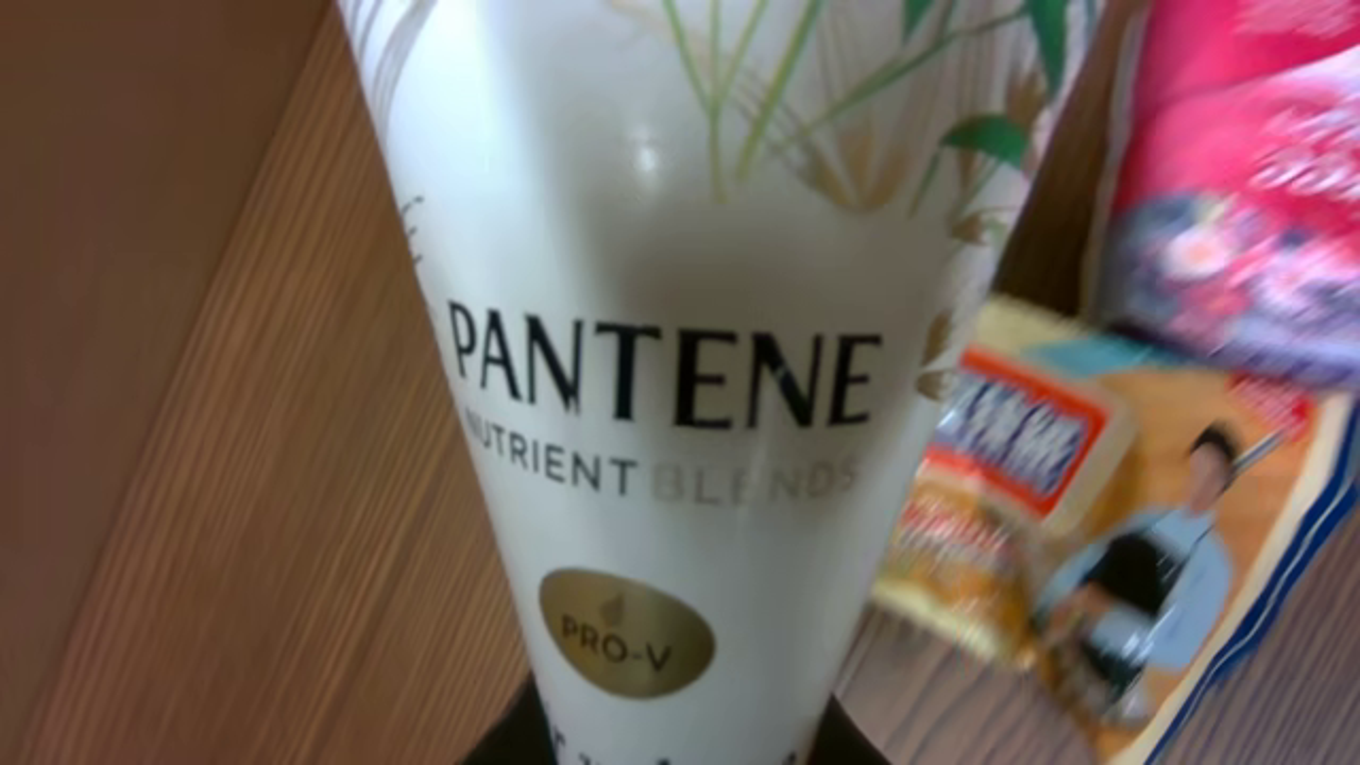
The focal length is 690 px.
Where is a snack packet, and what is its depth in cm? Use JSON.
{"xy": [1116, 591], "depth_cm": 19.8}
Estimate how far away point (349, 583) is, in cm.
31.8
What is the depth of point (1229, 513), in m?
0.193
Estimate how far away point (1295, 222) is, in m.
0.183
